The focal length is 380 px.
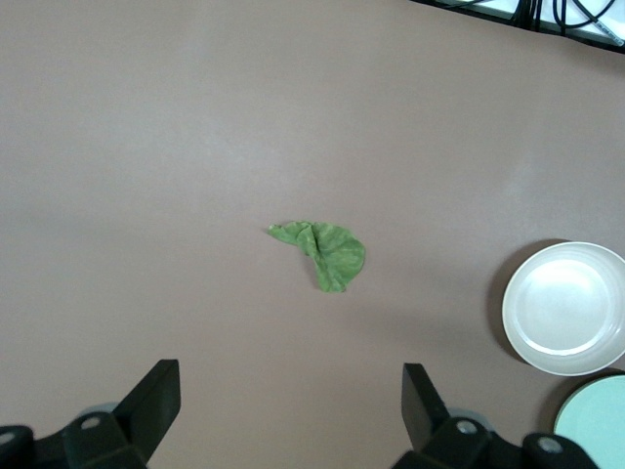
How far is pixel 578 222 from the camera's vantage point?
55.8 cm

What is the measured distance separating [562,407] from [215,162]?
64.1 centimetres

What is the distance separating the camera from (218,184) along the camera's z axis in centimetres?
57.4

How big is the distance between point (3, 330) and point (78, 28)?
0.488 meters

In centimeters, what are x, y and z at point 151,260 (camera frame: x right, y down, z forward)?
(-25.5, 3.4, 58.7)

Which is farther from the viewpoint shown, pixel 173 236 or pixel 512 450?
pixel 173 236

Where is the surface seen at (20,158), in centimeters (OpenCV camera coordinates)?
(-45.9, -12.4, 58.2)

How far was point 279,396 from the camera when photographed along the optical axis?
1.956 ft

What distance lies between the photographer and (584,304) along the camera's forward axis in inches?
22.03

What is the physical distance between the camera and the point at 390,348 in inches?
22.98

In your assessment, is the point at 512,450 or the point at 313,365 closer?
the point at 512,450

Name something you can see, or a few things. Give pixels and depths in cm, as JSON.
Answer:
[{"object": "beige plate", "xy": [566, 308], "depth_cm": 56.1}, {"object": "mint-green plate", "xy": [595, 425], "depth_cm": 56.8}]

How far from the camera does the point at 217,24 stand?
1.824 feet

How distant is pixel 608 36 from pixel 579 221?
10.30 inches

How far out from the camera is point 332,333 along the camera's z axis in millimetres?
586

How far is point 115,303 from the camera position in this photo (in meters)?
0.595

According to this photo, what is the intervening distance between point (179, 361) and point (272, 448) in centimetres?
20.6
